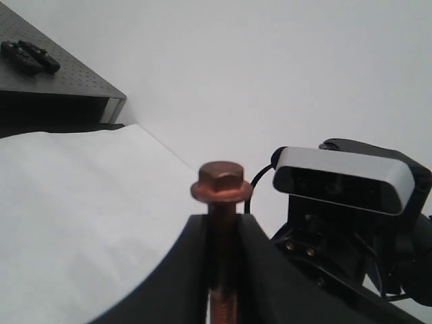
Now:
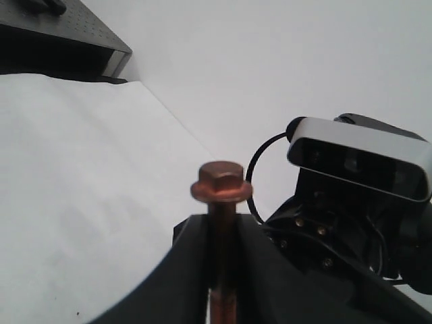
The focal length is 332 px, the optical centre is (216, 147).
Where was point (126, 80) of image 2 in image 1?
[123, 125]
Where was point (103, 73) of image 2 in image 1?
[101, 121]
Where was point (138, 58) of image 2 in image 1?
[133, 102]
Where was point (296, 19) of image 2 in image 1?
[277, 49]
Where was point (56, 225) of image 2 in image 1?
[66, 278]
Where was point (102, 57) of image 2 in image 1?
[99, 106]
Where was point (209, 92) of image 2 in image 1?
[204, 126]
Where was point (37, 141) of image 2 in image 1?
[42, 197]
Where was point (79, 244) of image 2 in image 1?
[91, 294]
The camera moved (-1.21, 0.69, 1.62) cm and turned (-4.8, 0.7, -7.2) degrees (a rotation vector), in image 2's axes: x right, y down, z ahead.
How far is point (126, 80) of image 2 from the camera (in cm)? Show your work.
Same point in image 1: (123, 125)
Lens distortion: small
Without the rotation = (123, 125) rotated by (4.8, -0.7, 7.2) degrees = (123, 85)
Shift in y = 85 - 80 = 5 px, too small to triangulate
Depth by eye ~ 82.3 cm
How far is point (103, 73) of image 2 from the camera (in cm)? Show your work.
Same point in image 1: (101, 121)
Lens distortion: small
Without the rotation = (101, 121) rotated by (4.8, -0.7, 7.2) degrees = (101, 78)
Shift in y = 78 - 73 = 5 px, too small to triangulate
Depth by eye ~ 79.0 cm
